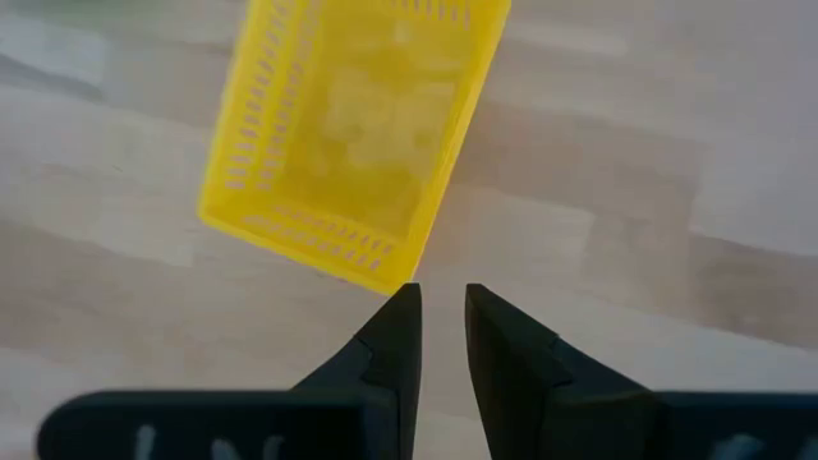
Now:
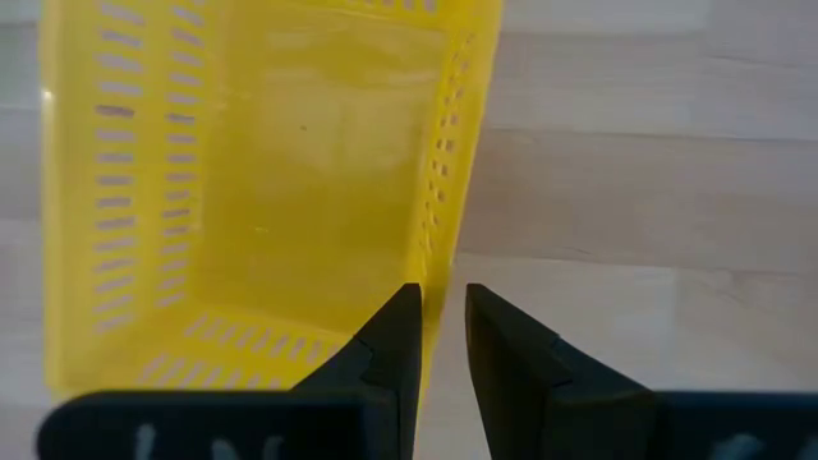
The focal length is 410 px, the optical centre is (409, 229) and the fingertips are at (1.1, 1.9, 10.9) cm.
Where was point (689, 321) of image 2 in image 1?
[594, 251]
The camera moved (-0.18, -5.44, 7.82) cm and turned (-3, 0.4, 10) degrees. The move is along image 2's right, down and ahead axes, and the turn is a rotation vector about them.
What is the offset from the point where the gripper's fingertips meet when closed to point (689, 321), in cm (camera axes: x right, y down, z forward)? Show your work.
Match in image 1: (594, 251)
Lens distortion: small
With the camera's turn undone = (594, 251) rotated by (3, -0.4, -10) degrees = (590, 197)
Disparity in y = 197 − 321 = -124 px
Pixels from centre = 197 − 229 = -32 px
Depth = (focal length × move down − pixels from centre × move ahead) ÷ disparity = (410 × (-5.44) − (-32) × 7.82) ÷ (-124) = (-2230.4 − (-250.24)) ÷ (-124) = -1980.16 ÷ (-124) = 16.0 cm
Right of the camera ≈ 11.1 cm
Down from the camera ≈ 3.6 cm
Offset = (right, down, depth) − fingertips = (11.1, 3.6, 16.0) − (1.1, 1.9, 10.9) = (10.0, 1.7, 5.1) cm
If I closed now, would that point be between the fingertips? no
